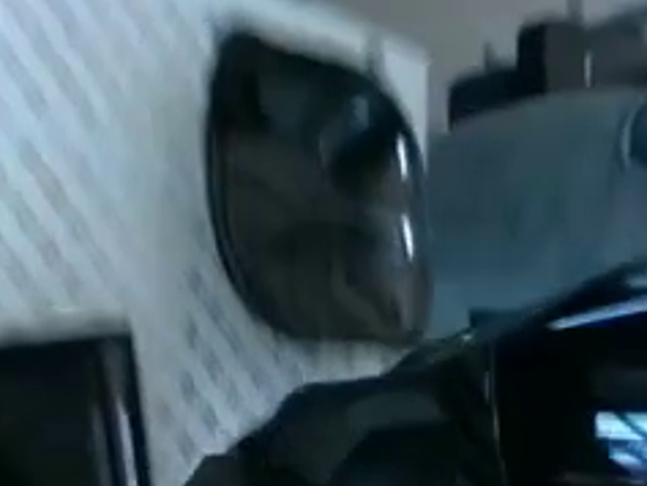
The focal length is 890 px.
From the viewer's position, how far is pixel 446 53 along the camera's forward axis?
6.653ft

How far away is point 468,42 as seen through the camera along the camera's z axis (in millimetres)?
2089

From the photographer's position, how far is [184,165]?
0.863 ft

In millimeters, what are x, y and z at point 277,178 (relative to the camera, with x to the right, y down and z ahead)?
(-14, -18, 258)

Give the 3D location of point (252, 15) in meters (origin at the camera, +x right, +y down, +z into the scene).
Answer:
(-0.024, -0.072, 0.292)

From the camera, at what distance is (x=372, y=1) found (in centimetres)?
188.0

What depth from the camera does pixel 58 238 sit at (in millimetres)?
229

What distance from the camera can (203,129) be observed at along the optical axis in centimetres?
27.0

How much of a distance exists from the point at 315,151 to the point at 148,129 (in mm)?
49

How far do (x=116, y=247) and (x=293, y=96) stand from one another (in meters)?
0.07

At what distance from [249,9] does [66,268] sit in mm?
111

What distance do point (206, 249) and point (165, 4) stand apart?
7.4cm

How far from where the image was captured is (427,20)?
1999mm

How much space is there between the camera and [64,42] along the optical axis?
24.1 cm

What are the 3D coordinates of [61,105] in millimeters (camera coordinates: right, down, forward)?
(-71, -37, 237)

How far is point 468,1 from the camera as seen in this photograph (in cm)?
211.1

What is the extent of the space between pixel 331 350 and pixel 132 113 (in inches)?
3.89
